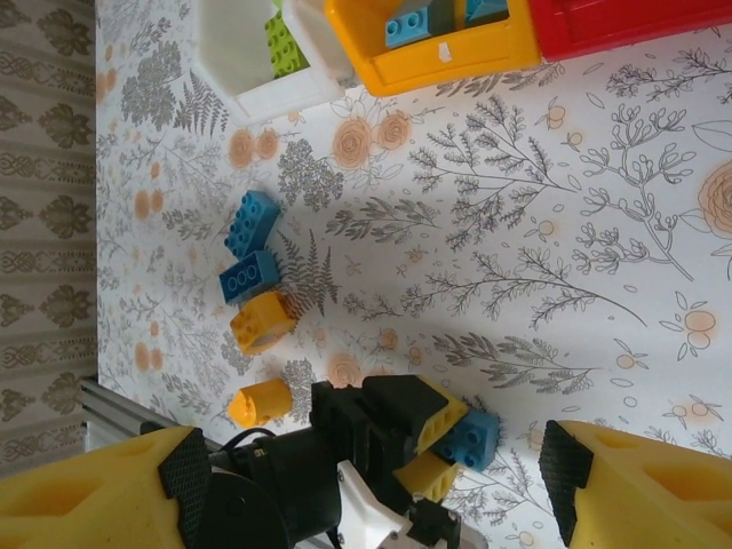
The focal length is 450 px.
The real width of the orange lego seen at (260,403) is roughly 1.4 inches.
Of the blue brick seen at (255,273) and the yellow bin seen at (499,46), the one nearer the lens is the yellow bin.
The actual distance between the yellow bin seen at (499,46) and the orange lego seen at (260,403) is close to 13.0 inches.
